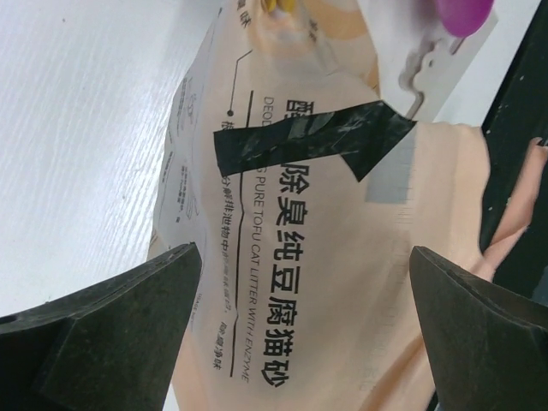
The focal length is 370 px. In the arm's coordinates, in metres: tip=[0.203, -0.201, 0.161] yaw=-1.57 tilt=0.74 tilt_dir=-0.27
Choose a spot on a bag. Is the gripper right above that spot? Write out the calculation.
Bag: at (309, 223)
Going straight down, the gripper lands at: (305, 250)
Error right in the image ≈ 0.002 m
Error up in the image ≈ 0.011 m
Image right, in the arm's axes = (cos(yaw), sin(yaw)) = (cos(-1.57), sin(-1.57)) = (0.001, -1.000)
Image up, in the arm's axes = (-sin(yaw), cos(yaw)) = (1.000, 0.001)
Move = error right · image right + error up · image up = 0.002 · (0.001, -1.000) + 0.011 · (1.000, 0.001) = (0.011, -0.002) m
Goal = tip + move = (0.203, -0.201) + (0.011, -0.002) = (0.214, -0.203) m
Distance to move = √(0.011² + (-0.002)²) = 0.011 m
Lined up (within 0.02 m)? 0.011 < 0.02, so yes
